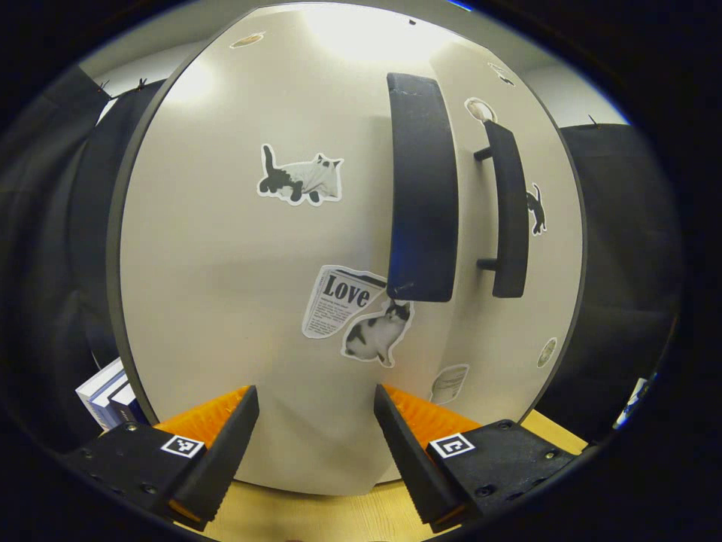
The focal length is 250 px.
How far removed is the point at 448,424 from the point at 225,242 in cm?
17.0

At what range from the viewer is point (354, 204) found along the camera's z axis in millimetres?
143

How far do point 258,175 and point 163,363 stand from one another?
0.17 meters

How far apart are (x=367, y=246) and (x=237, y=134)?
0.400 feet

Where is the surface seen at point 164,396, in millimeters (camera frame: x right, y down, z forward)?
(-157, 121, 122)

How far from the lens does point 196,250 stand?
4.80 inches

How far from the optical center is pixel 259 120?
0.397ft

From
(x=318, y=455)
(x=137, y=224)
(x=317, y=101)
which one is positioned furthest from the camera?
(x=318, y=455)

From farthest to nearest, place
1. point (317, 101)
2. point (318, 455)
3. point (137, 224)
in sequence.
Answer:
1. point (318, 455)
2. point (317, 101)
3. point (137, 224)

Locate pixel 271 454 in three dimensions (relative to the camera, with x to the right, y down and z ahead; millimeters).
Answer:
(-72, 194, 149)

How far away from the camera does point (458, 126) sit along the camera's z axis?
15.4cm

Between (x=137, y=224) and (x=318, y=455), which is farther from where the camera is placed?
(x=318, y=455)

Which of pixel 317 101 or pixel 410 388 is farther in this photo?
pixel 410 388

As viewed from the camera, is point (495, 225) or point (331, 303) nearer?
point (331, 303)

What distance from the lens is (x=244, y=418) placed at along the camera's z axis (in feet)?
0.33

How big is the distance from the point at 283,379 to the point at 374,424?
0.09m

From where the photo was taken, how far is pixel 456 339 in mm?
172

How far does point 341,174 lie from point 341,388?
16.4cm

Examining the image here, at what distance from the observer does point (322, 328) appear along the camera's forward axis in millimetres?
146

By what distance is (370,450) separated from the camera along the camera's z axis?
0.17 metres

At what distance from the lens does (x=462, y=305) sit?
17.0 centimetres

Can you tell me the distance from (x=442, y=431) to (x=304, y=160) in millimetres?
185

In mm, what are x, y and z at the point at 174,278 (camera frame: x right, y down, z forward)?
(-117, 5, 120)
